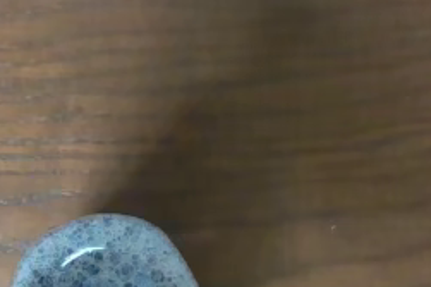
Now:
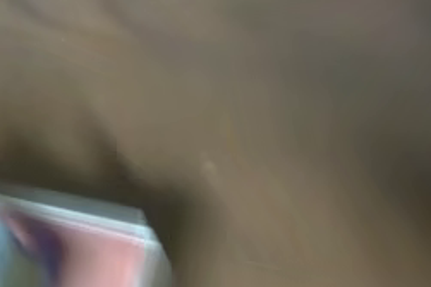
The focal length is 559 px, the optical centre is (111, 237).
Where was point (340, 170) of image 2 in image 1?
out of view
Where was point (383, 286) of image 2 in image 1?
out of view
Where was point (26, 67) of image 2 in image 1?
out of view
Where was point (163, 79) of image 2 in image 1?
out of view
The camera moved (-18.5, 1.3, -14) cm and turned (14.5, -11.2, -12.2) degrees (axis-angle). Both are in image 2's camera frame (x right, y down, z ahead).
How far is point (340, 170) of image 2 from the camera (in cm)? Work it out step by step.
Match in image 1: out of view, so can't triangulate
Estimated depth ≈ 37.7 cm
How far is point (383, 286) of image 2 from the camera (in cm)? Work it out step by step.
Match in image 1: out of view, so can't triangulate
Estimated depth ≈ 35.2 cm
